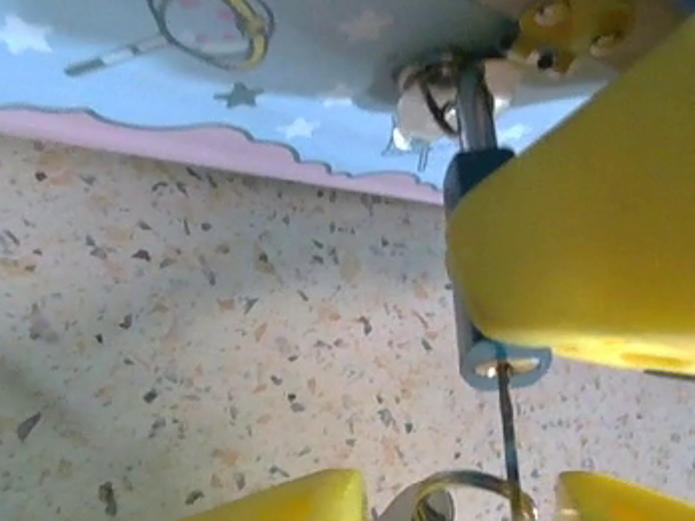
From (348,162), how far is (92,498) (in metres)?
0.065

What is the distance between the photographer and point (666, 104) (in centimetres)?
7.3

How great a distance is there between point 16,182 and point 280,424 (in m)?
0.054

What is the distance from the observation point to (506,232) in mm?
83

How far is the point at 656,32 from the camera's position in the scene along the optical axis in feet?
0.333

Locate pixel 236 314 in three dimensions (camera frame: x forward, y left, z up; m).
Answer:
(0.132, 0.018, -0.009)

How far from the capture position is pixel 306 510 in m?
0.082

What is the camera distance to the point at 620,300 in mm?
75

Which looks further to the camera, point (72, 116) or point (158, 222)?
point (158, 222)

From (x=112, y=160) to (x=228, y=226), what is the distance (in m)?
0.022

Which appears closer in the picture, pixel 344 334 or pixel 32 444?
pixel 32 444

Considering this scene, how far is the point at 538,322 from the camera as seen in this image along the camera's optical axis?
0.080 meters

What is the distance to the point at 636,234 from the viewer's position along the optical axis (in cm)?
7.4

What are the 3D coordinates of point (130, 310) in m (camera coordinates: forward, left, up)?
(0.120, 0.031, -0.007)

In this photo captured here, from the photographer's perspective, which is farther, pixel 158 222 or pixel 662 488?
pixel 662 488

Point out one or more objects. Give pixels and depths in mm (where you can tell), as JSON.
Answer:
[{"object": "wire ring", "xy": [490, 520]}, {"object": "thin key", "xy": [508, 428]}, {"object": "small blue padlock", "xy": [472, 172], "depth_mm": 92}]

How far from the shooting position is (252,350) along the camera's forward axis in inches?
5.21

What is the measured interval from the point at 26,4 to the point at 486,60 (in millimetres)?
56
